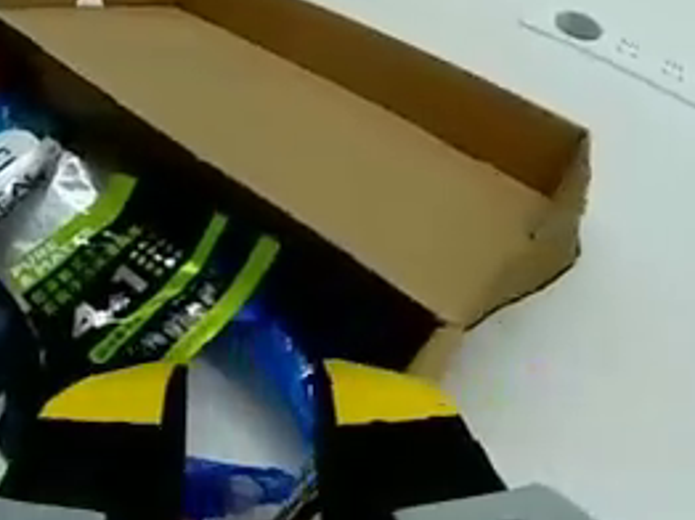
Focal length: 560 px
Of the blue packet located at (x=253, y=407) and the socket strip located at (x=675, y=65), which one is farther from the camera? Return JSON.
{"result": "socket strip"}

From the box located at (x=531, y=216), how far is the surface at (x=555, y=420)? (Unit: mm) Return JSON.
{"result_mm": 92}

I'm checking: the surface at (x=250, y=27) further than 500 millimetres from the camera? Return JSON.
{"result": false}

